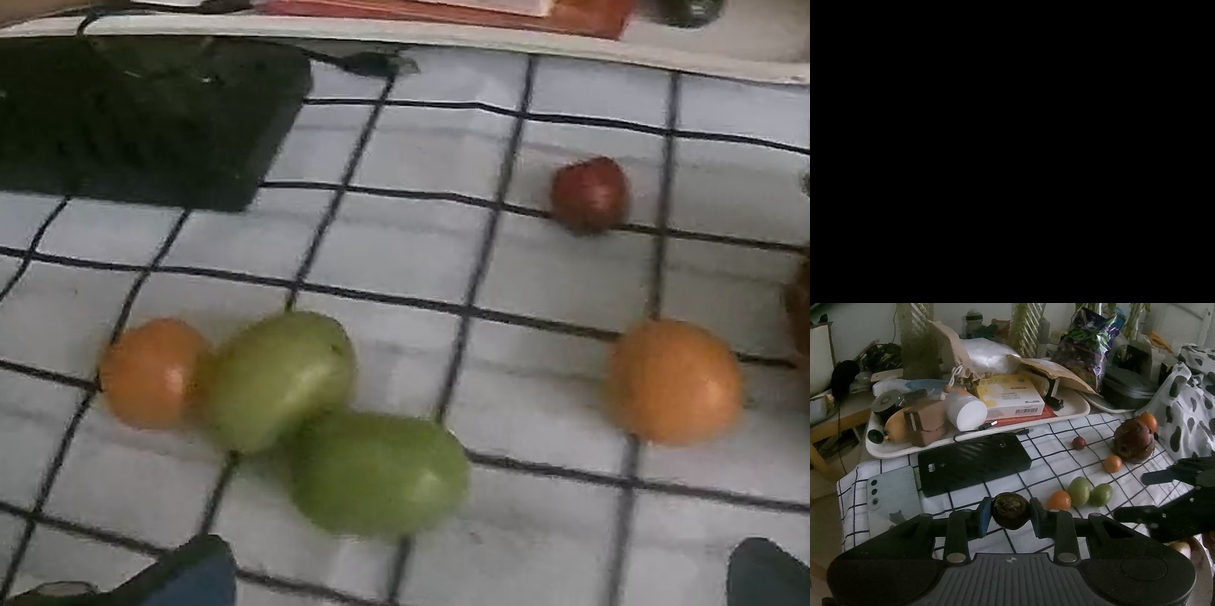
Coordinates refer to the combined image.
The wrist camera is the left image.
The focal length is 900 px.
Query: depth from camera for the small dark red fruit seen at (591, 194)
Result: Estimated at 23.5 cm.
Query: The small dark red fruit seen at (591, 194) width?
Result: I'd say 2.2 cm.
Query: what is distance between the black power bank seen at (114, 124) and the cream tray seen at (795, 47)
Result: Around 22.8 cm, point to point.
